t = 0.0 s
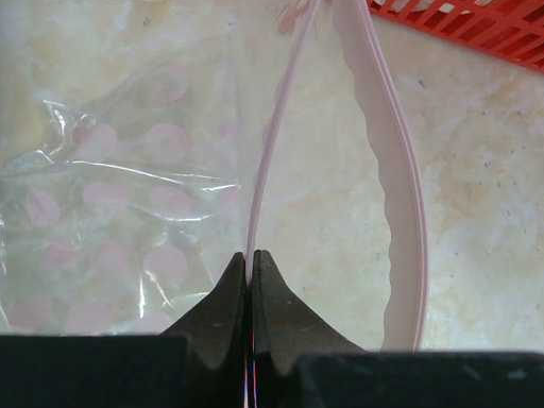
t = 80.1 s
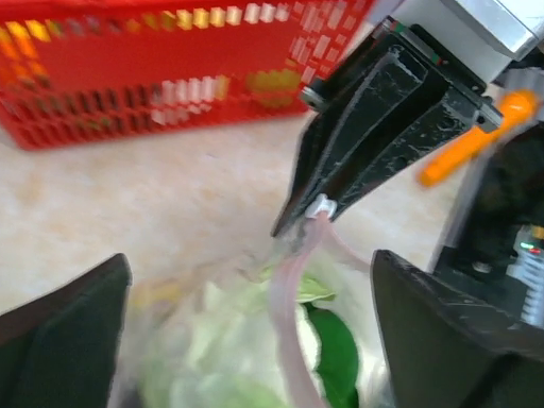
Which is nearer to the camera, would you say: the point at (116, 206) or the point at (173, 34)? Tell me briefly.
The point at (173, 34).
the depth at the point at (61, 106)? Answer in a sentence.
I'd say 18.9 in.
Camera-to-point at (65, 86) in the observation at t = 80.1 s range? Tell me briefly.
17.8 in from the camera.
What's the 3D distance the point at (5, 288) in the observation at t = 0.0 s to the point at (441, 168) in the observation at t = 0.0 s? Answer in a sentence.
The distance is about 13.5 in.
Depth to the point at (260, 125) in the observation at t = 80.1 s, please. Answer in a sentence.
The camera is 24.6 in from the point at (260, 125) in the observation at t = 80.1 s.
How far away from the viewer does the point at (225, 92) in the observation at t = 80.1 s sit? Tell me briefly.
21.3 in or so.
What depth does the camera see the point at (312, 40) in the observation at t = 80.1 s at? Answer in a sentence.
It's about 19.5 in away.
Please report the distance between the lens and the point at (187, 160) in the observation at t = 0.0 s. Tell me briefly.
About 13.7 in.
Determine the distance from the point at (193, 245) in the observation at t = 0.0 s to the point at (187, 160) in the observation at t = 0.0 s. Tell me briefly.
Just about 2.5 in.
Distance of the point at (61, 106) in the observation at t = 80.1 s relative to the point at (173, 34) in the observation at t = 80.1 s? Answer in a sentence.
My estimate is 6.0 in.
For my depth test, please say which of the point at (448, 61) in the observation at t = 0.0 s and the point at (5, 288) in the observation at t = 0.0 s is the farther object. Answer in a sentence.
I'd go with the point at (448, 61) in the observation at t = 0.0 s.
